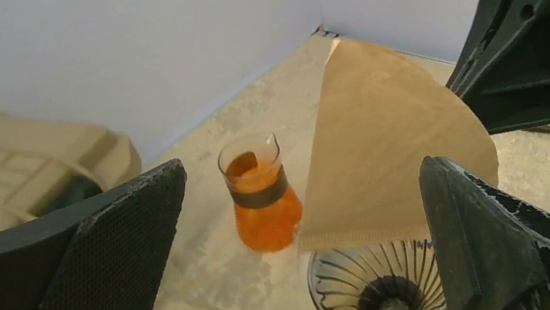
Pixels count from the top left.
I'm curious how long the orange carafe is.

About 5.8in.

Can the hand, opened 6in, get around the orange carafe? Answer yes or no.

yes

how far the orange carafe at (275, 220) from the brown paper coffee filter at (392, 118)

I'd say 13.8in.

